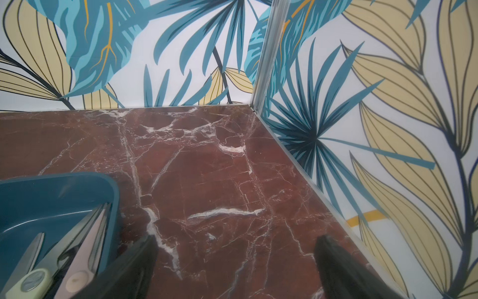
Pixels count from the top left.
Question: I'm trying to aim at the scissors @ (35, 289) — tell me the sideways and up/down shift. I need it in mm. Number only. Positive means right and down.
Answer: [-189, +95]

